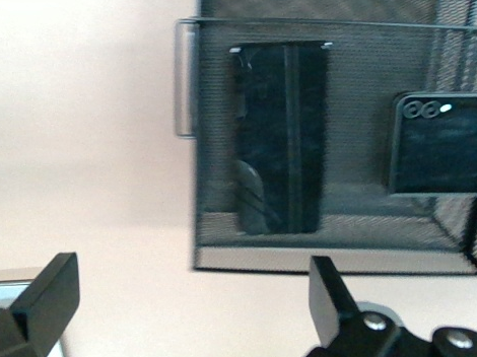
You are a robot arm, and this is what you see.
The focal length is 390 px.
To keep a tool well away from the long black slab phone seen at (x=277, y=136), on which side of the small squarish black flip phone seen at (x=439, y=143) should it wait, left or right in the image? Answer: Right
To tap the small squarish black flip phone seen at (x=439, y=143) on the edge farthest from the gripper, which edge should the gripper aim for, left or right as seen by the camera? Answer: Right
